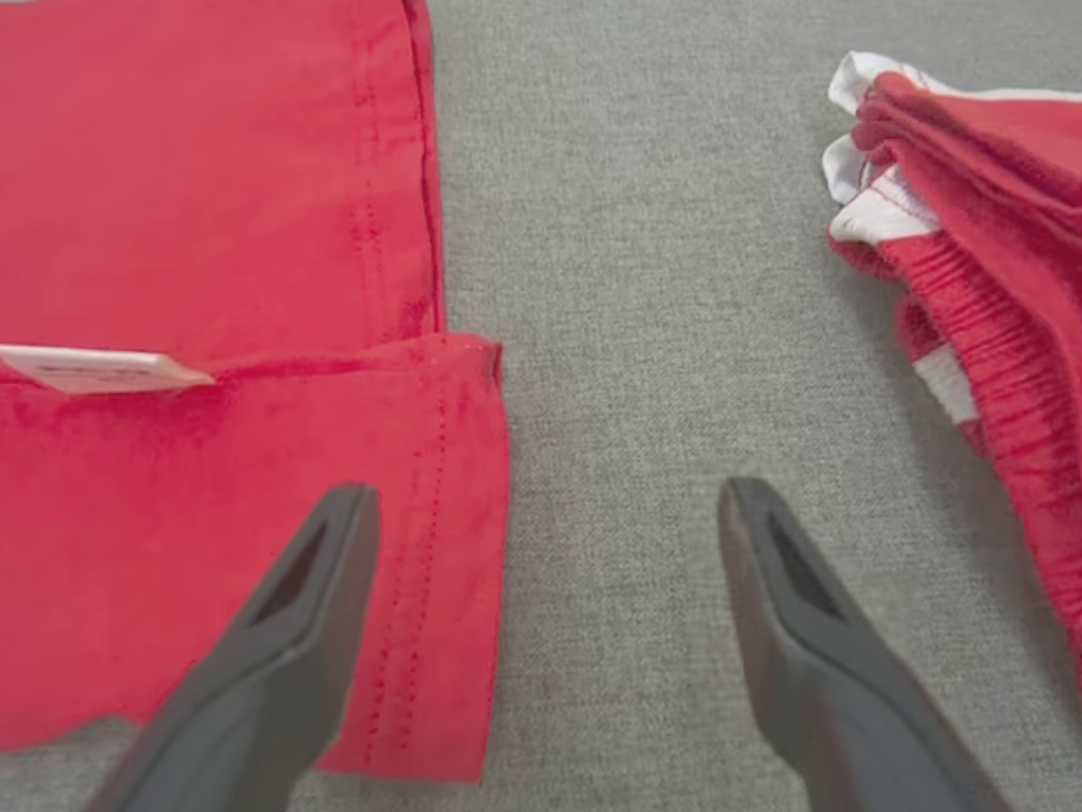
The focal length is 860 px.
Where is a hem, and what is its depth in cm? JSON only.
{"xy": [435, 542], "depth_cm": 15.5}
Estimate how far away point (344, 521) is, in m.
0.099
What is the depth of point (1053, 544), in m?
0.136
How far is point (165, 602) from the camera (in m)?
0.153
